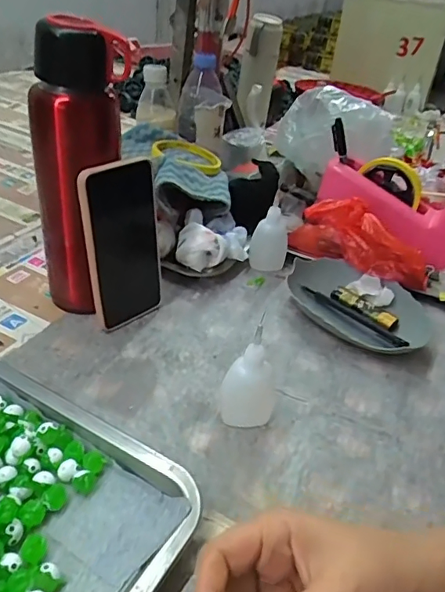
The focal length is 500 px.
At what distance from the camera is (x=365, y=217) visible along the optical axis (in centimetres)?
57.9

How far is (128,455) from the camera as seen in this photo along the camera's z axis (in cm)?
36.5

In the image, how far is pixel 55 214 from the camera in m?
0.483

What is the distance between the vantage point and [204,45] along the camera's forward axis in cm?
75.3

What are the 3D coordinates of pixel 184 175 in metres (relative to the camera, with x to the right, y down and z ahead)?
(-0.045, -0.141, 0.586)

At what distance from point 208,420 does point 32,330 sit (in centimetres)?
20.1

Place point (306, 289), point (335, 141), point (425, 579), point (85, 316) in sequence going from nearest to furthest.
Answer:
point (425, 579) → point (85, 316) → point (306, 289) → point (335, 141)

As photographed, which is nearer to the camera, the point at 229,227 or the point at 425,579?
the point at 425,579

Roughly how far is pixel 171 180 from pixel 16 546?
1.237 feet

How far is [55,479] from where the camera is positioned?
1.159 ft

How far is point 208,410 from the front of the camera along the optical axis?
43.1 cm

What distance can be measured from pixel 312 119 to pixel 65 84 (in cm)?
37.9

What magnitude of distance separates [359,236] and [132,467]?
36.6cm

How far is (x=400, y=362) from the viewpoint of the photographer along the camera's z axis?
1.633 ft

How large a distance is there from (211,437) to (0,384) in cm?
17.7

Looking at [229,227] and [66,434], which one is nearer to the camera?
[66,434]

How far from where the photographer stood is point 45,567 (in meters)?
0.303

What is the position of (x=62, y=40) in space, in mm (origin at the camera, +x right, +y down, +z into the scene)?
(-125, -200, 389)

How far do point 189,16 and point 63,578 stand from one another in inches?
30.05

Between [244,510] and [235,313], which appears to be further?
[235,313]

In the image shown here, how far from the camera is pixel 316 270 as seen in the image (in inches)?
23.14

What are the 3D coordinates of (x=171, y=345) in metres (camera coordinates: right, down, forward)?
(-0.050, 0.049, 0.492)

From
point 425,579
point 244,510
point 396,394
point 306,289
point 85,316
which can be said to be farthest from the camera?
point 306,289
